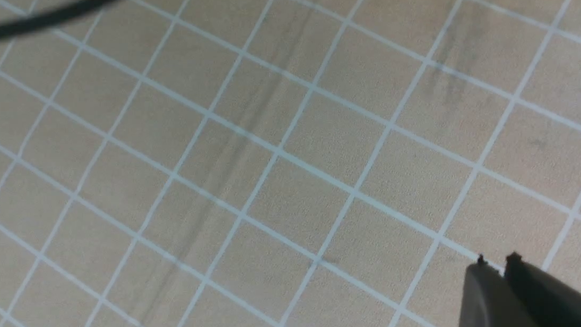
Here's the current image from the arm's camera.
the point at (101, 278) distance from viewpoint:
28.6 centimeters.
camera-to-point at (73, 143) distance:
31.0 centimeters.
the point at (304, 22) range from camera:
28.6 centimeters.
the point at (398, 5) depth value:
27.4 centimeters.
